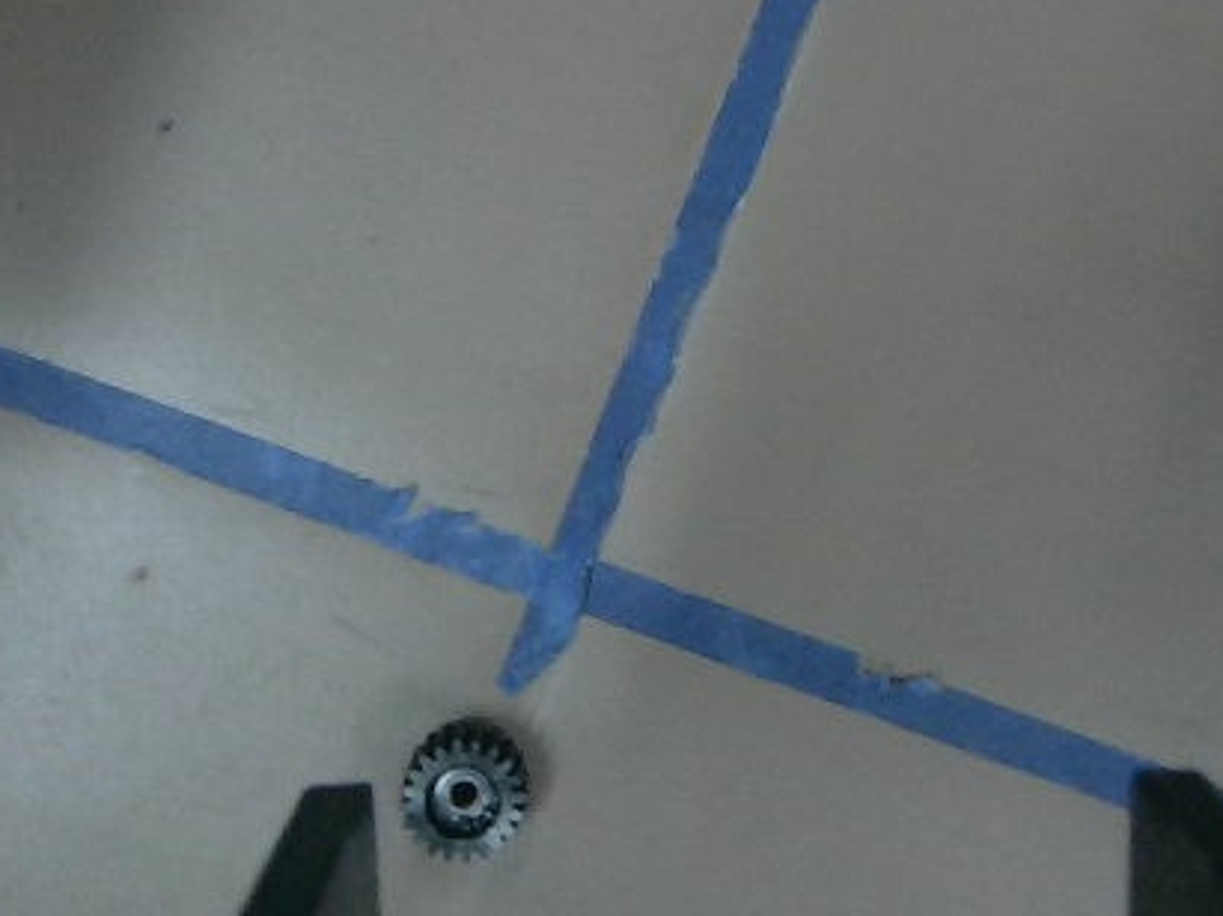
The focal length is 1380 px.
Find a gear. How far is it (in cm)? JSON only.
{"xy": [468, 780], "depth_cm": 24.4}
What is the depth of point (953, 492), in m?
0.250
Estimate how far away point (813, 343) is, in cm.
24.8
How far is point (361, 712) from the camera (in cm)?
24.6
